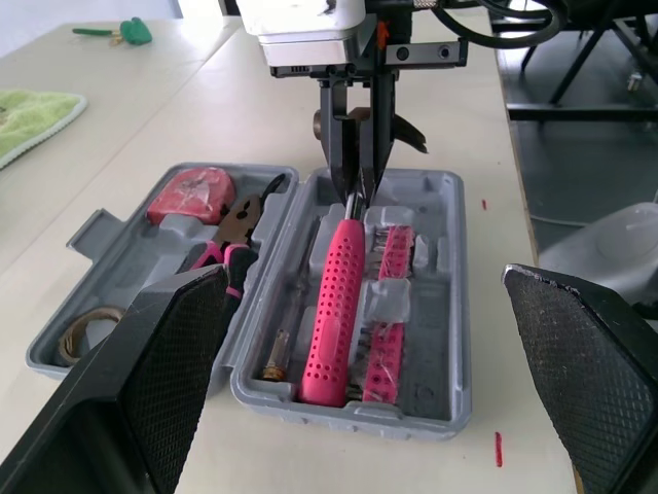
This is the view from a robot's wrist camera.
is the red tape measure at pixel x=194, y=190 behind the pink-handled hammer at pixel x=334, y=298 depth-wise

yes

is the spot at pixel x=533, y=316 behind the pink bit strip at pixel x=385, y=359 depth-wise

no

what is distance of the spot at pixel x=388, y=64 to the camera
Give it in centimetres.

19.8 cm

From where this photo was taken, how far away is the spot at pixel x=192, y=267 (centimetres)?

26.5 cm

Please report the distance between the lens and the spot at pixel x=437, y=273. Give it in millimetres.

252 mm

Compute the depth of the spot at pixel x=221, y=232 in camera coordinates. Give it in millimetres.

290 mm

